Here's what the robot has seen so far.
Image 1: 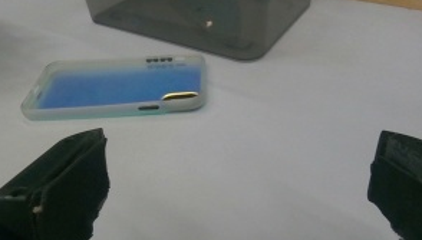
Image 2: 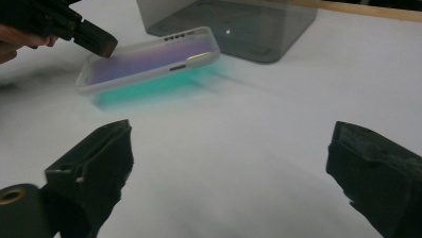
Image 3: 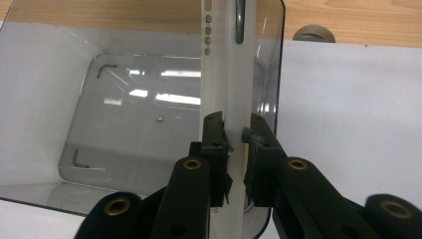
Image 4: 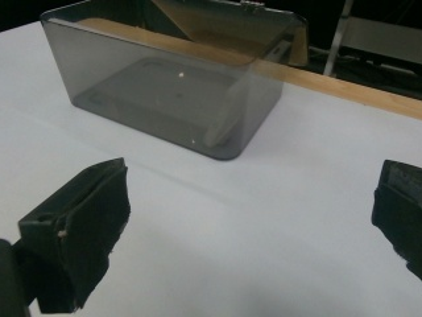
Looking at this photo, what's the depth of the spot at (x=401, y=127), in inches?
13.0 inches.

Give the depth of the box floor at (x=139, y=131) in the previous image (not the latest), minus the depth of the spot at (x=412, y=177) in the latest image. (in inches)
6.7 inches.

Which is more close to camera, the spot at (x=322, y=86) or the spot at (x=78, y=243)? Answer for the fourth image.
The spot at (x=78, y=243).

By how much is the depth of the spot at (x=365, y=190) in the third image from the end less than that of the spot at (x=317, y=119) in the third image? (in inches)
5.8 inches.

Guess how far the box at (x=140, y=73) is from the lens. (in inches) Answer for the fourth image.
10.2 inches.

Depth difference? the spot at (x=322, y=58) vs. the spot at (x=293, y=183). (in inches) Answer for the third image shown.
6.8 inches.

